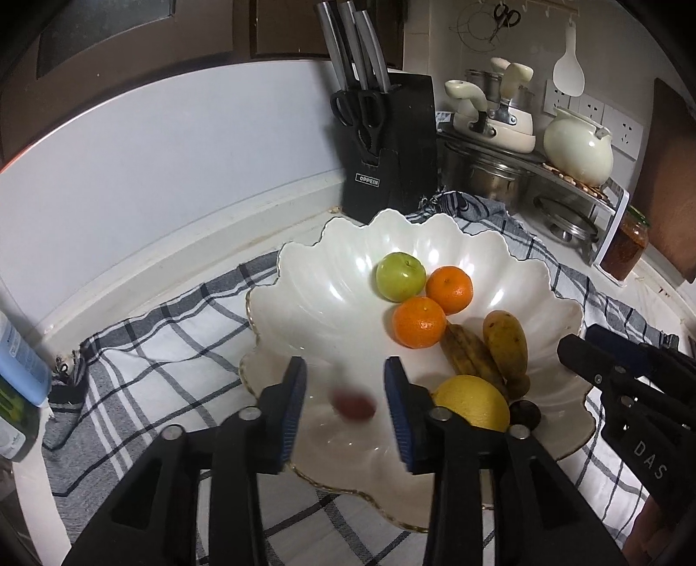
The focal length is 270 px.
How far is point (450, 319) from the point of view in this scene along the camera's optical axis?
254 millimetres

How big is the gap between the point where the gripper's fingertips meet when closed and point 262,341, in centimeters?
7.0

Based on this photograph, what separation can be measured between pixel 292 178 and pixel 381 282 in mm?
226

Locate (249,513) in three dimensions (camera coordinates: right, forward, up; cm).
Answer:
(-1.9, 3.8, -4.4)

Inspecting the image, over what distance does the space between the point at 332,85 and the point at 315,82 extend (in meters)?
0.032

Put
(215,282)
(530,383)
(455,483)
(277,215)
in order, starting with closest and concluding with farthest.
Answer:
(455,483) → (530,383) → (215,282) → (277,215)

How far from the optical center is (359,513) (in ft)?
0.451

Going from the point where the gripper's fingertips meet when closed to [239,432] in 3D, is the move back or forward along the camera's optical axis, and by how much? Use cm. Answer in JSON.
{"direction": "back", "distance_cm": 6.7}

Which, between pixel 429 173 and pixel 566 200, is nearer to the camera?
pixel 429 173

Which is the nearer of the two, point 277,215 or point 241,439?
point 241,439

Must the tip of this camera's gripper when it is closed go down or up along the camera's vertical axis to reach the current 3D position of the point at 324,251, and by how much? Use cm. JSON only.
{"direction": "up", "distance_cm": 7.7}

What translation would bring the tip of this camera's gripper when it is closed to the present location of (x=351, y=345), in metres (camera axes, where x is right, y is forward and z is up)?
(0.006, 0.103, -0.009)

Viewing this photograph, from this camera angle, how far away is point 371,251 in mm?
274

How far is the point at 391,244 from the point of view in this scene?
0.278 metres

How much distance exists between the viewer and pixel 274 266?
1.005ft

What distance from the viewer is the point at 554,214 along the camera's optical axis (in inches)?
14.70

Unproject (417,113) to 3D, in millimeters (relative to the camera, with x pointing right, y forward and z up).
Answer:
(97, 287, 242)

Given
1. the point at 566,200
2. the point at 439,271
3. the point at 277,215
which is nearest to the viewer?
the point at 439,271

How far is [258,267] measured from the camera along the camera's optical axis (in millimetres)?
301

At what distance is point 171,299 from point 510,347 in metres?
0.344

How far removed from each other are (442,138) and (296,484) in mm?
557

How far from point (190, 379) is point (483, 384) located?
0.236 meters

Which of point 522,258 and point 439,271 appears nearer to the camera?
point 439,271

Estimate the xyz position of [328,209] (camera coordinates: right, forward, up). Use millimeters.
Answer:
(-27, 424, 142)

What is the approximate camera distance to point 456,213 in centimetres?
40.8

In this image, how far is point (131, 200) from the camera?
21.4 cm

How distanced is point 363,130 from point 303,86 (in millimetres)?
108
